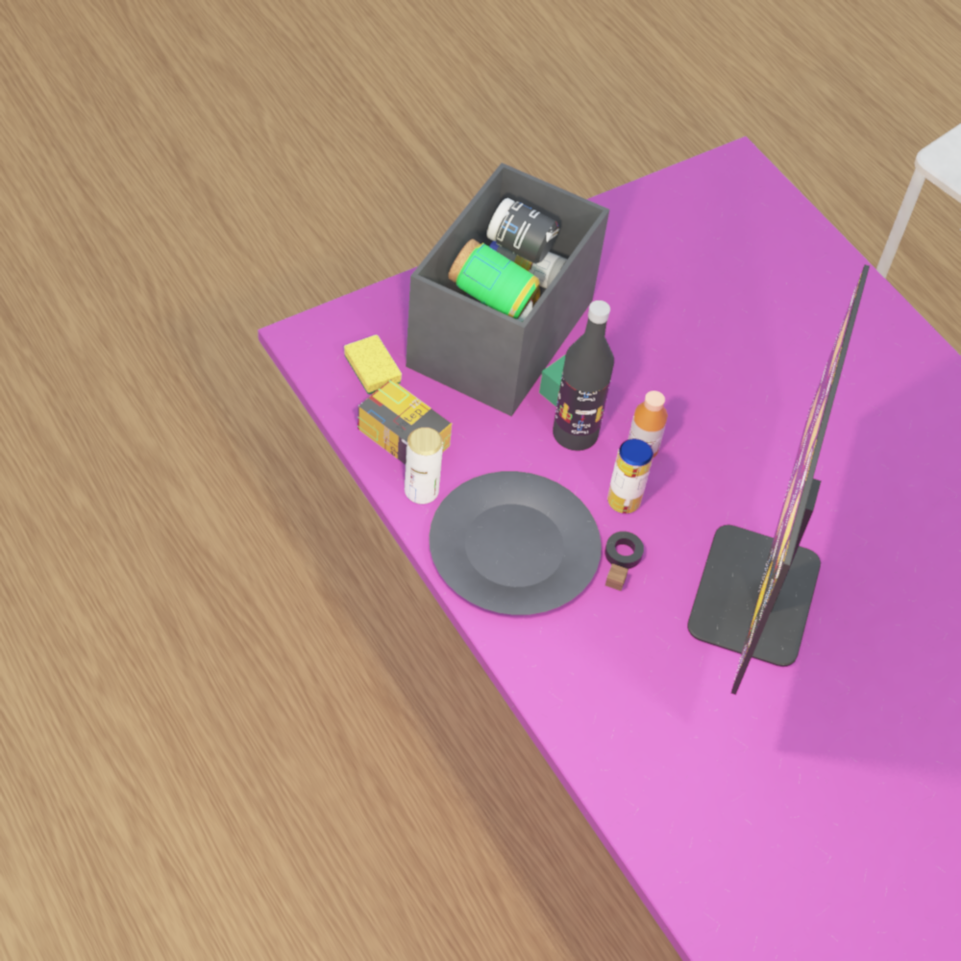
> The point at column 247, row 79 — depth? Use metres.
4.32m.
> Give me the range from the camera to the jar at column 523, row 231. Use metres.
2.61m.
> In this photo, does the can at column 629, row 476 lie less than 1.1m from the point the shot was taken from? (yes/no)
No.
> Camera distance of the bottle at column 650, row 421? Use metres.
2.54m.
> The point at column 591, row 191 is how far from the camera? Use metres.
4.16m.
